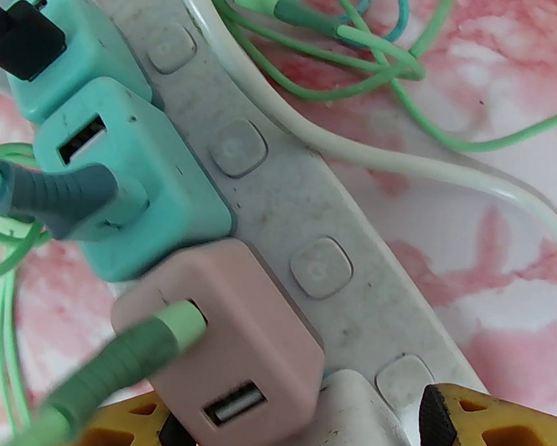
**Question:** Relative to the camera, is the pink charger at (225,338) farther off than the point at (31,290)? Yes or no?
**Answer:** no

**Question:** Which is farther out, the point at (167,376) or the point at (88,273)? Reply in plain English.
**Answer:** The point at (88,273) lies farther out.

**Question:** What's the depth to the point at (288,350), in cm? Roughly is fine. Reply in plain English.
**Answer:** Approximately 9 centimeters.

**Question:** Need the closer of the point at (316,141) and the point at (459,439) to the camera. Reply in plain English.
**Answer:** The point at (459,439), it seems.

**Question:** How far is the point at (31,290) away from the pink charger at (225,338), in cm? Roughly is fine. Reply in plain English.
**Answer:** I'd say 13 centimeters.

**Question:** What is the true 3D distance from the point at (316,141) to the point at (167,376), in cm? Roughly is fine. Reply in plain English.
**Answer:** approx 8 centimeters

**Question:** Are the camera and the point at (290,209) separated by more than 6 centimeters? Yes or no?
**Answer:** yes

